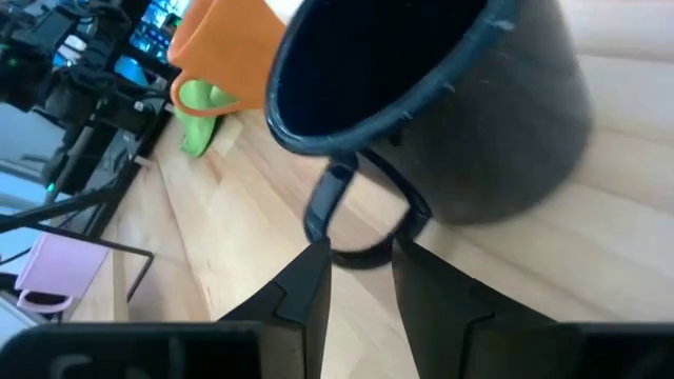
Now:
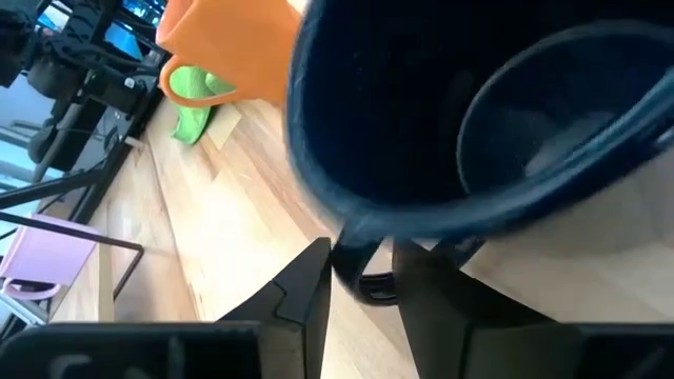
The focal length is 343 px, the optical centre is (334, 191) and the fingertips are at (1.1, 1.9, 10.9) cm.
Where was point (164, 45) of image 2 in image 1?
[175, 62]
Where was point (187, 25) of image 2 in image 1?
[196, 42]
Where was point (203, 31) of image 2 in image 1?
[210, 46]
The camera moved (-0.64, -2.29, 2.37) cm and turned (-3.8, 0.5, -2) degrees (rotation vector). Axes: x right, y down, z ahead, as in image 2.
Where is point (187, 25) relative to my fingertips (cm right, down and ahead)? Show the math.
Match in image 1: (196, 42)
Lens distortion: small, but the parallax is too slight for a reliable depth
Estimated depth ≈ 21.4 cm
Right of the camera ≈ -9.3 cm
Down from the camera ≈ -10.5 cm
From the fingertips = (right, down, depth) − fingertips = (-9.3, -10.5, 21.4) − (1.1, 1.9, 10.9) = (-10.4, -12.4, 10.5) cm
Between the fingers? no
